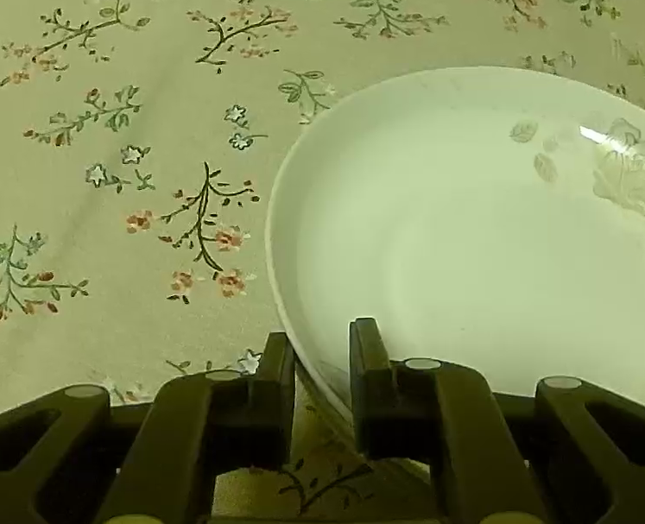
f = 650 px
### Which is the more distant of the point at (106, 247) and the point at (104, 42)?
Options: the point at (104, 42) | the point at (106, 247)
the point at (104, 42)

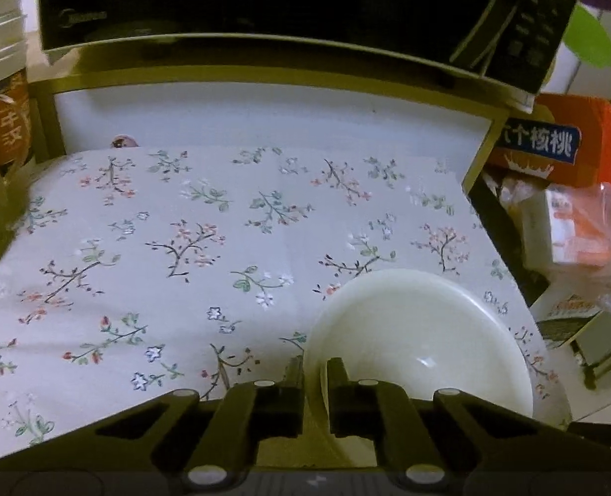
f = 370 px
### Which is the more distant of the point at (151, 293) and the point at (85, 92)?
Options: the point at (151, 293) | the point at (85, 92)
the point at (85, 92)

